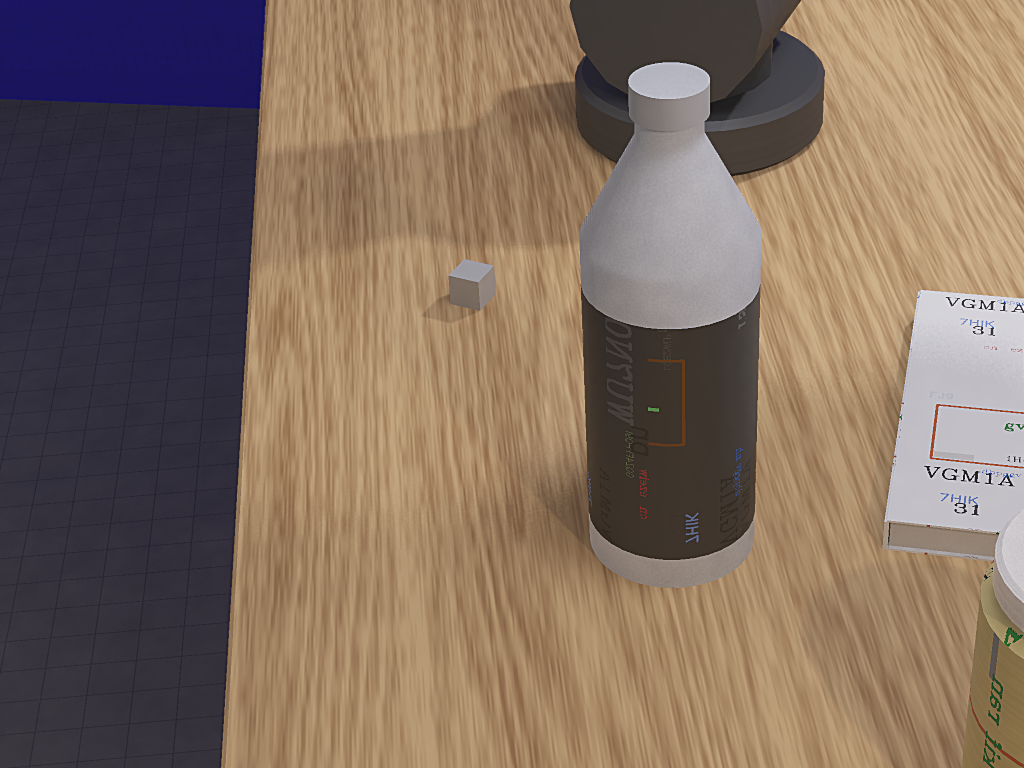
The camera is separated from the bottle at column 671, row 345 by 0.769 m.
From the lens, the cube at column 472, row 284 is about 1.011 m away.
The image puts point column 625, row 256 at a depth of 0.757 m.
